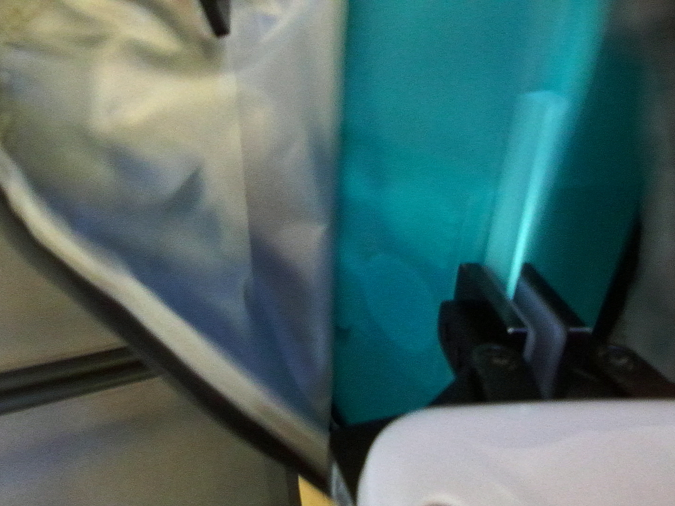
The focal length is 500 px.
### Which of these is closer to the viewer: the spot at <652, 422> or the spot at <454, 317>?
The spot at <652, 422>

### How far apart are the spot at <86, 320> and the spot at <70, 335> in real space, point to point? No need to be exact.
25 mm

### distance from camera to the spot at <86, 320>? No need to be exact.
579 mm

